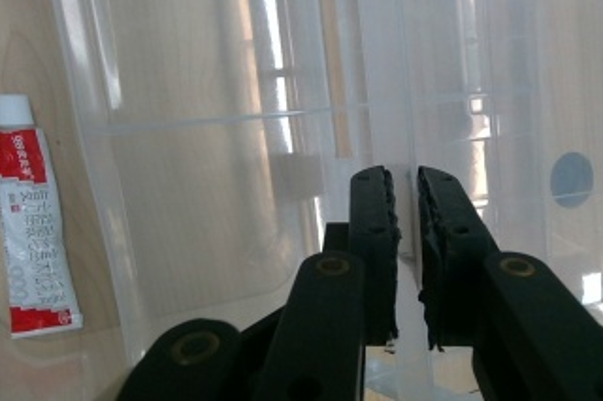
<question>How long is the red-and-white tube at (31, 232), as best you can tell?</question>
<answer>Best guess, 115 mm.</answer>
